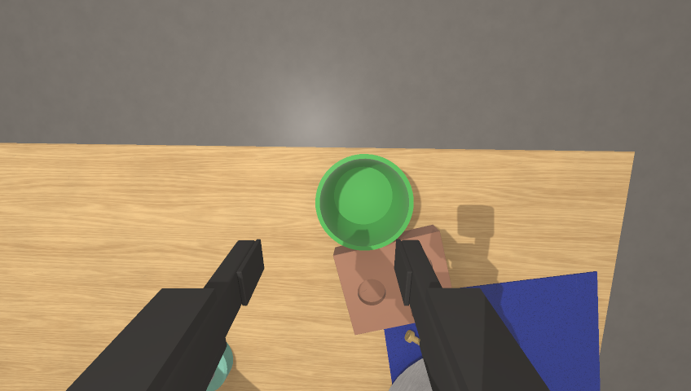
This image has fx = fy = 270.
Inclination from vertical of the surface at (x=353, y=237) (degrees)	8 deg
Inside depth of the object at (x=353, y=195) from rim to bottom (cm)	5cm
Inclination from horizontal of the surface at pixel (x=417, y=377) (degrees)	9 deg
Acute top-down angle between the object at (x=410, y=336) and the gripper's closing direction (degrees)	32 deg
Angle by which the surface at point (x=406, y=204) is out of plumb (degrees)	7 deg
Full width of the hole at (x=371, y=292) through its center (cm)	4cm
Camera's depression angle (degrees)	81 deg
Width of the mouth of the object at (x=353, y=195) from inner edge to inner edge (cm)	10cm
